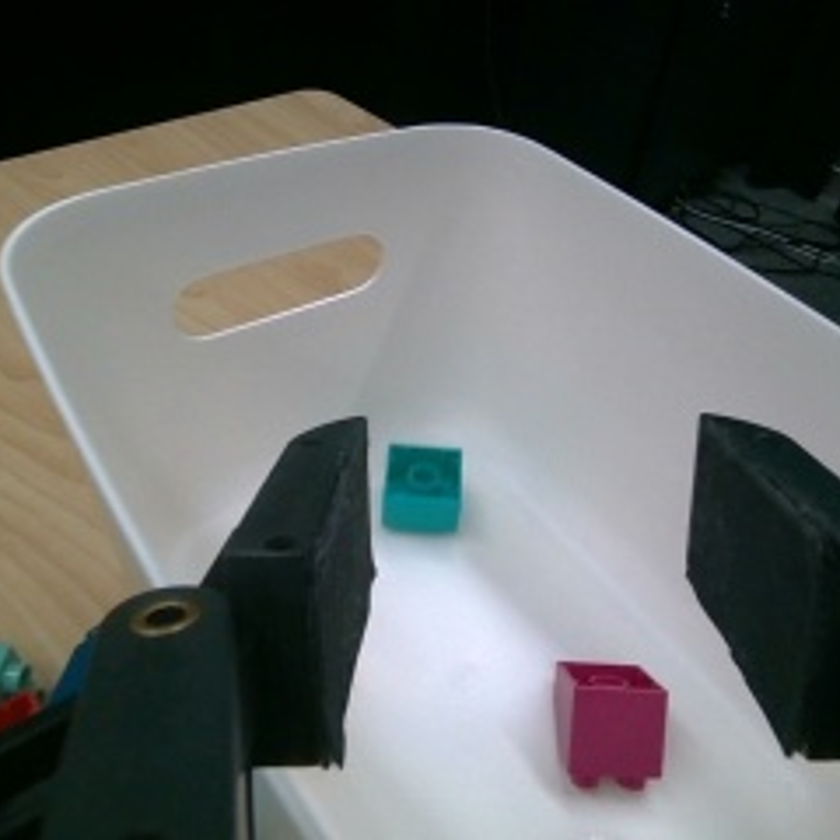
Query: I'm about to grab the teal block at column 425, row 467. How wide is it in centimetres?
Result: 3.1 centimetres
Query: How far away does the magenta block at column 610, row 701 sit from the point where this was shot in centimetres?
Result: 24.3 centimetres
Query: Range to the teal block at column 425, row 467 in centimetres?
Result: 32.4 centimetres
